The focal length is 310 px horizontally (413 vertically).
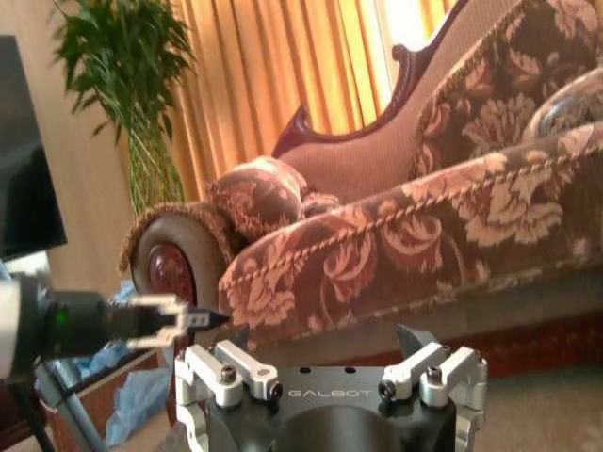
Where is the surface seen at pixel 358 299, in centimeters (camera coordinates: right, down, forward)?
(13.0, 12.4, 74.1)

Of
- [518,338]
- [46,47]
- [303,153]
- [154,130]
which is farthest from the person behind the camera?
[46,47]

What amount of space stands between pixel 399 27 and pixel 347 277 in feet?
6.242

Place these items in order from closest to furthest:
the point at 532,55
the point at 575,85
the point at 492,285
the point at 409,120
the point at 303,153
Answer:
the point at 492,285 < the point at 575,85 < the point at 532,55 < the point at 409,120 < the point at 303,153

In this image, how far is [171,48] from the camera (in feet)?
6.664

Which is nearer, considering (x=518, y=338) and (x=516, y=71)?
(x=518, y=338)

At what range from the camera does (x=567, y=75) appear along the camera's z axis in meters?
1.149

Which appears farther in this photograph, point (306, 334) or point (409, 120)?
point (409, 120)

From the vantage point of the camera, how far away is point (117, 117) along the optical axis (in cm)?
185.8

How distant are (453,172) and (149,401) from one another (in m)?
1.338

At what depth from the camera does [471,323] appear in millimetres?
767

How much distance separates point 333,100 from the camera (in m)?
2.334

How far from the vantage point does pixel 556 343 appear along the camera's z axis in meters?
0.722

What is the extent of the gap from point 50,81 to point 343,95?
2.098 metres

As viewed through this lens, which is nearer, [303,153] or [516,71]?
[516,71]

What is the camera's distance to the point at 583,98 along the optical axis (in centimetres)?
79.5

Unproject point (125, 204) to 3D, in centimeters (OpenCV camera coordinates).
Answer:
(-148.6, -16.7, 253.1)

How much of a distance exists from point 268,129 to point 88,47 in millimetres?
1234

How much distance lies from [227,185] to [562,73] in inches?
50.76

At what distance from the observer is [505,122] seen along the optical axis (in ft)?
3.829

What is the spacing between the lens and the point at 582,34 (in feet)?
3.814

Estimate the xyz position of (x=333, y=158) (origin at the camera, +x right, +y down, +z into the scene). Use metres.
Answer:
(0.153, -0.295, 1.651)

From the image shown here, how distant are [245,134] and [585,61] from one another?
210.2cm
